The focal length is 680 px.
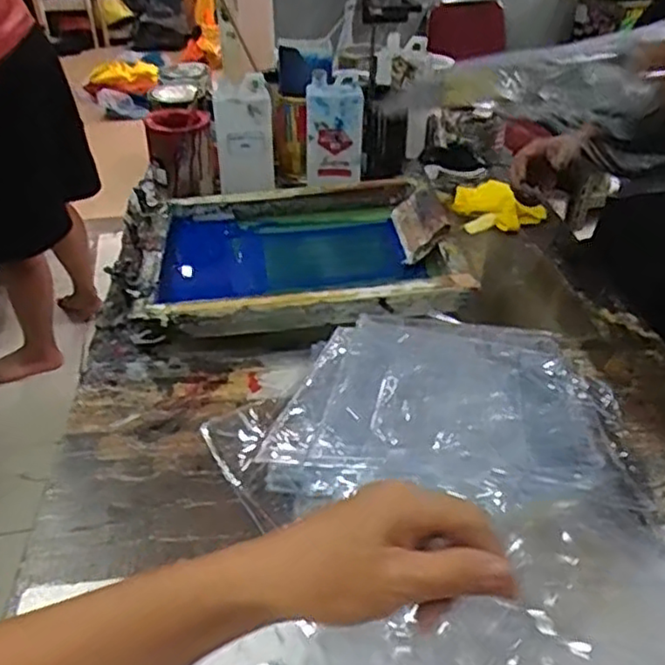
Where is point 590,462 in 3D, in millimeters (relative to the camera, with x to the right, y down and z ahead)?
(244, 124, 648)

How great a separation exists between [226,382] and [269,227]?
17.72 inches

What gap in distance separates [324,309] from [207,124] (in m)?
0.531

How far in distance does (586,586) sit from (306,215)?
0.821m

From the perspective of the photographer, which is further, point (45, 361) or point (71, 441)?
point (45, 361)

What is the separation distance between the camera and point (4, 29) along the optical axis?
1994 mm

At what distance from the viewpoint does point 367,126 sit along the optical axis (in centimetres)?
126.5

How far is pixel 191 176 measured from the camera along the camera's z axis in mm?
1259

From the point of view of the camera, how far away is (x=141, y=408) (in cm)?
80.8

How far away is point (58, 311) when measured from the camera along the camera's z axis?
2487mm

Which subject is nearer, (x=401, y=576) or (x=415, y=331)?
(x=401, y=576)

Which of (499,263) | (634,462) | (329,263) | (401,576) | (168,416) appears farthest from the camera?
(499,263)

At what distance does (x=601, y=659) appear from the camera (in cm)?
51.9

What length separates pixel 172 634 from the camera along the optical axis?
12.41 inches

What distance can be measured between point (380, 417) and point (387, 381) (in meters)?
0.068

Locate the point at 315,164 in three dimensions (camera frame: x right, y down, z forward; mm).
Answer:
(-32, -312, 1271)

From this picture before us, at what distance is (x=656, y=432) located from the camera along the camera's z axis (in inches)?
30.30

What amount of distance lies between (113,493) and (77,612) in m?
0.400

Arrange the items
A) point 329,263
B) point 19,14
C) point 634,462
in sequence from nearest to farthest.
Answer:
point 634,462 < point 329,263 < point 19,14

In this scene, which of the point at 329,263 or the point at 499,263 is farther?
the point at 499,263

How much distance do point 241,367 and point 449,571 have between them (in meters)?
0.575

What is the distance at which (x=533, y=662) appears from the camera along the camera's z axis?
1.685 ft

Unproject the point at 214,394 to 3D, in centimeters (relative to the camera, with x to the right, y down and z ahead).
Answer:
(-14.2, 7.5, 82.3)
